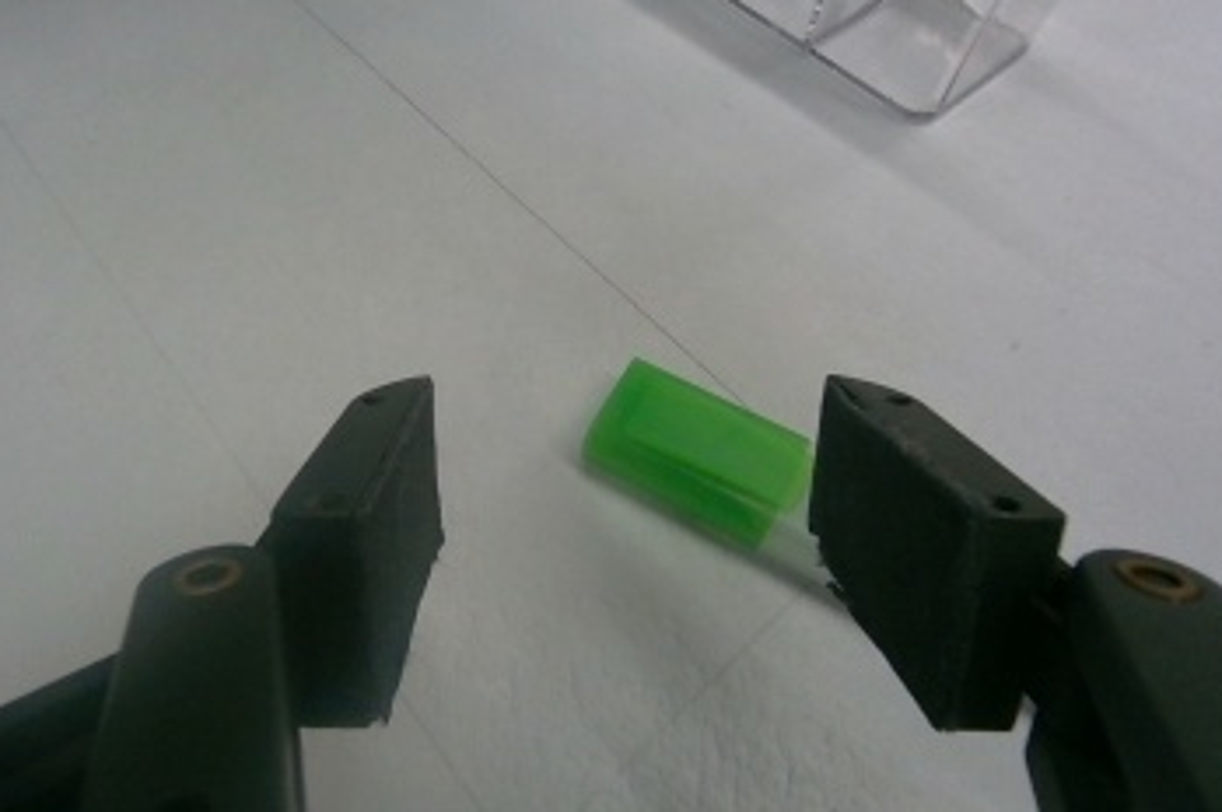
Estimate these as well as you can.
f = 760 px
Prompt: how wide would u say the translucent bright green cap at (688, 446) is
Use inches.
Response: 1.0 inches

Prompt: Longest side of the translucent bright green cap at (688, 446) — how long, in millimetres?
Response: 40 millimetres

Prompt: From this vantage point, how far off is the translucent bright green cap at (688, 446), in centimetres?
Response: 14.7 centimetres

